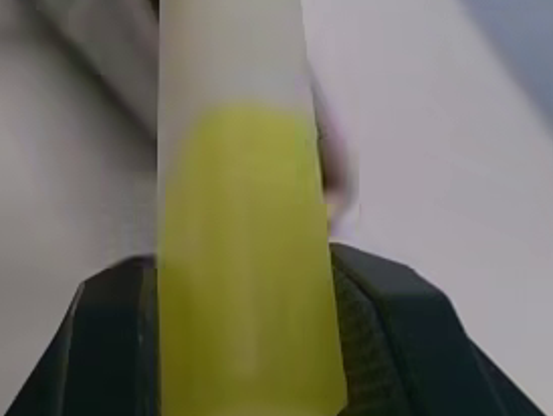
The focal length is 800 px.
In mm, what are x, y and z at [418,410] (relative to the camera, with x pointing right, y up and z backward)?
(12, -17, -68)

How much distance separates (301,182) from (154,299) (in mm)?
23

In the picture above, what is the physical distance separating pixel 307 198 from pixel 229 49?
27 mm

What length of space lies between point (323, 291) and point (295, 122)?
0.95 inches

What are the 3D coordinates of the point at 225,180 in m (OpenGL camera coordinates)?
(-0.006, 0.003, -0.093)

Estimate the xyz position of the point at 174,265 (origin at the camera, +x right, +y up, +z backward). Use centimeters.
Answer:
(-1.2, -0.7, -9.1)

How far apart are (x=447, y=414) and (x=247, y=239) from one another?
0.03 meters

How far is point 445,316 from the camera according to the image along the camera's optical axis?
80mm

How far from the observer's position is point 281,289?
0.284 ft

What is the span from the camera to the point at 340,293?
0.293 feet

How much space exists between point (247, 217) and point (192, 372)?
19 mm

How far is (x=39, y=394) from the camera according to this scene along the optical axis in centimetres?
6.8

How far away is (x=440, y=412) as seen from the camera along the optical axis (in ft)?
0.22

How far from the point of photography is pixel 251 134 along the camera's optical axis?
0.10 meters

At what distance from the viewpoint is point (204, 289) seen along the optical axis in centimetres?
8.6

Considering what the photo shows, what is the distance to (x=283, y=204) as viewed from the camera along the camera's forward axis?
0.304ft

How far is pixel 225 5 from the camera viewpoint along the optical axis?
0.380 ft
